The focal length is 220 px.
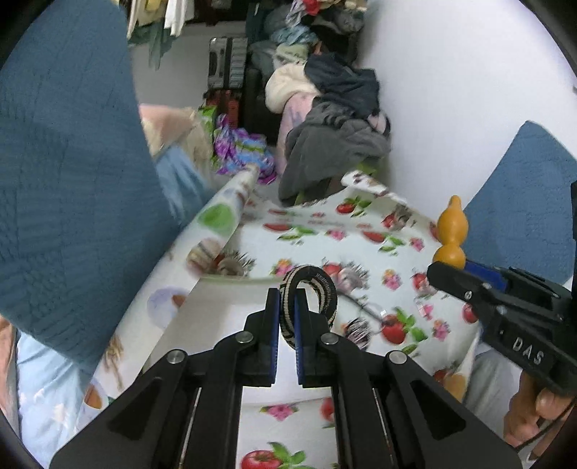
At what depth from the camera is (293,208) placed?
0.823m

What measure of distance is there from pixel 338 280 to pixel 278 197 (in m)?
0.763

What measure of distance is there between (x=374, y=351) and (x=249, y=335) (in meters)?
0.353

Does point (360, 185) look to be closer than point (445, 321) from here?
No

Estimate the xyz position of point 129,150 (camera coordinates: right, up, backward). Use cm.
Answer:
(-23.4, 13.0, -25.1)

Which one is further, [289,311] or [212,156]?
[212,156]

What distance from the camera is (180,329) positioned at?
0.315 metres

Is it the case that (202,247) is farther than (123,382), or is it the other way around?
(202,247)

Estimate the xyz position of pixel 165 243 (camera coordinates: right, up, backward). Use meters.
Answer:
(-0.240, -0.011, -0.397)

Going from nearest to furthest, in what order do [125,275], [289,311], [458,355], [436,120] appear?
[289,311] → [125,275] → [458,355] → [436,120]

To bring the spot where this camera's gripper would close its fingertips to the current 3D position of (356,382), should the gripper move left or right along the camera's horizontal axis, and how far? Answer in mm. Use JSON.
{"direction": "right", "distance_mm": 22}

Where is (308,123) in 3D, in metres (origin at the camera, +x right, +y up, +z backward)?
(0.091, 0.458, -0.803)

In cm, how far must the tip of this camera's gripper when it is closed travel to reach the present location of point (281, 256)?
31.6

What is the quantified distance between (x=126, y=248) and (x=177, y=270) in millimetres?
94

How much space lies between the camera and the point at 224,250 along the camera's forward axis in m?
0.440

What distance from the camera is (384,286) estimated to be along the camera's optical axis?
438 millimetres

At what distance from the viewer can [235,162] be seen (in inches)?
49.54

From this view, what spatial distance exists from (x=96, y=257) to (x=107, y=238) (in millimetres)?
35

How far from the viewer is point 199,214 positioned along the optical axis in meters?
0.413

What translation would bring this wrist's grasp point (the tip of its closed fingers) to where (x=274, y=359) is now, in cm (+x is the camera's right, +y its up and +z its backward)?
(-0.4, -0.9, 5.9)

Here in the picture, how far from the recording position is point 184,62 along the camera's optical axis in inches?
55.16

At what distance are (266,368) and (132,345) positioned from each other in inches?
7.74

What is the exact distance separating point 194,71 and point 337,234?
6.799 feet

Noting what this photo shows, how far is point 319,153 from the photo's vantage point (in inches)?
30.28

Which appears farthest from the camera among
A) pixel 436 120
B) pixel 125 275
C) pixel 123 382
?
pixel 436 120

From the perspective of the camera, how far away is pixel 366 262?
1.543 ft

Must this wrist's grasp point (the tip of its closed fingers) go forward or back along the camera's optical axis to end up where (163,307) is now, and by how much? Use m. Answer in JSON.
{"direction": "forward", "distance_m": 0.090}
